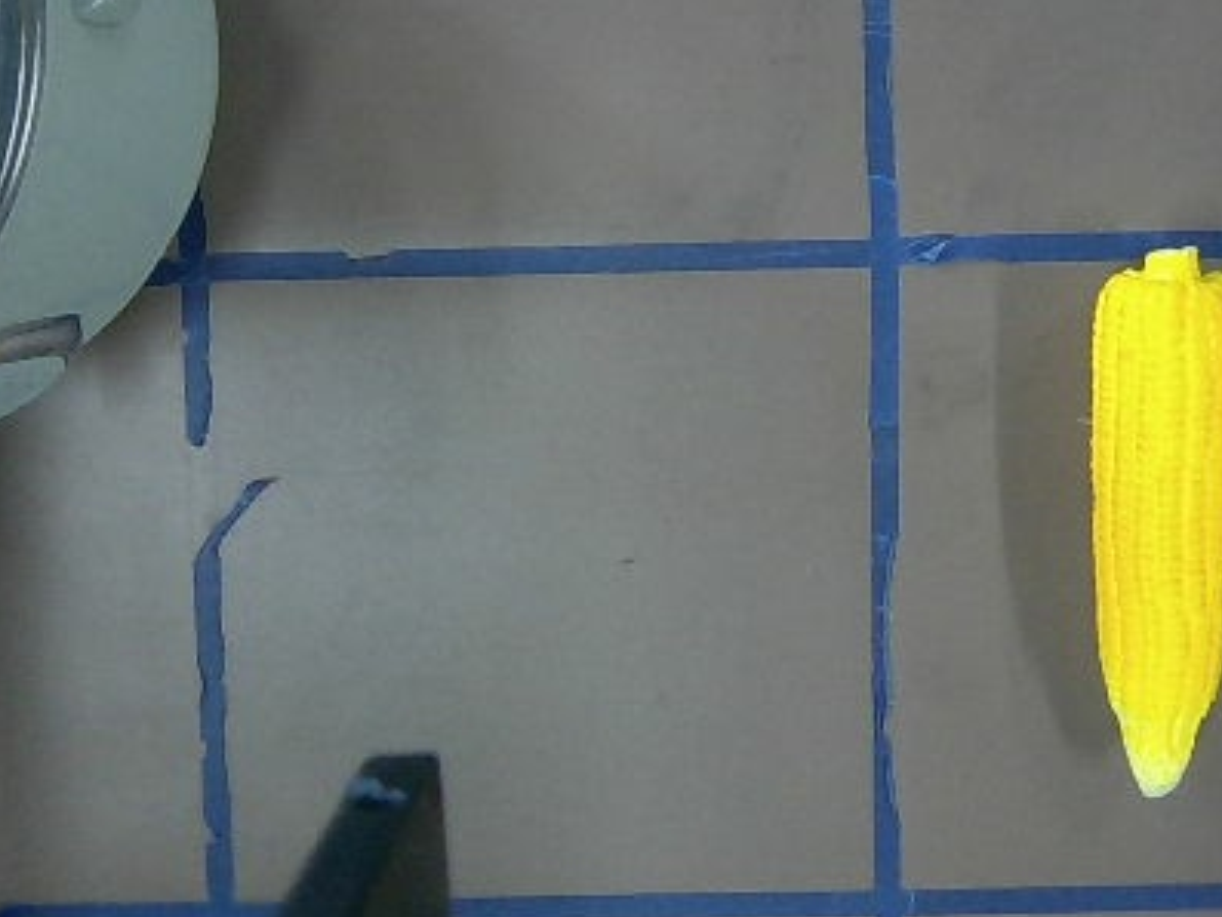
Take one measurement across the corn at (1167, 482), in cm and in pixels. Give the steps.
Real span ≈ 18.6 cm
Edge pixels: (1161, 795), (1173, 251)
Apparent span = √((1173 − 1161)² + (795 − 251)²) = 544 px
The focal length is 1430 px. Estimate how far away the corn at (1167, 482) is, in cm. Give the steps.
Depth = focal length × real span ÷ apparent span = 1430 × 18.6 ÷ 544 = 48.9 cm
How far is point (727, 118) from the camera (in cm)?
49.8
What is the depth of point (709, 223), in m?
0.50
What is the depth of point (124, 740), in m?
0.52
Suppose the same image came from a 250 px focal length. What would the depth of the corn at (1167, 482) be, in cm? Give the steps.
Depth = focal length × real span ÷ apparent span = 250 × 18.6 ÷ 544 = 8.5 cm
